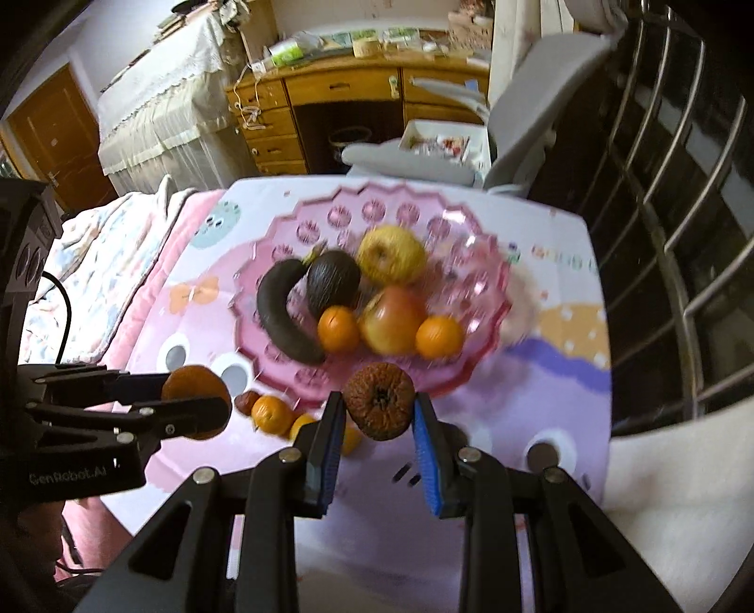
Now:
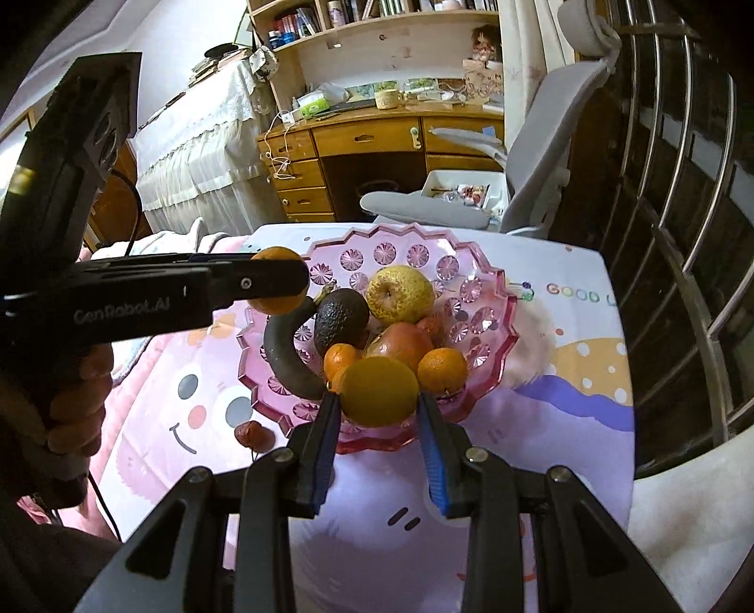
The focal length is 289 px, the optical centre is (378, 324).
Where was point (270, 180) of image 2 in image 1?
[239, 130]
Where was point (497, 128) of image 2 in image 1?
[481, 82]
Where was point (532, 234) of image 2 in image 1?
[515, 192]
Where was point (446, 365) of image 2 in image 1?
[444, 334]
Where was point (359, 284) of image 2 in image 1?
[347, 242]
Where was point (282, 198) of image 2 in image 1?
[251, 147]
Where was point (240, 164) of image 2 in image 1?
[207, 116]
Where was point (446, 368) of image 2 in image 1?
[444, 337]
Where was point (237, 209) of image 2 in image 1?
[205, 162]
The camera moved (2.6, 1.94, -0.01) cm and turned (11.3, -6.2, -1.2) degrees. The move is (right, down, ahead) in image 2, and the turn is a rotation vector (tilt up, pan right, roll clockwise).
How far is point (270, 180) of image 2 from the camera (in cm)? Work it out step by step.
Same point in image 1: (239, 130)
Lens distortion: too large to triangulate
Estimated depth ≈ 134.7 cm
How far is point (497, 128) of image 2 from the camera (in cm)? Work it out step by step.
Same point in image 1: (481, 82)
Lens distortion: too large to triangulate
Estimated depth ≈ 78.3 cm
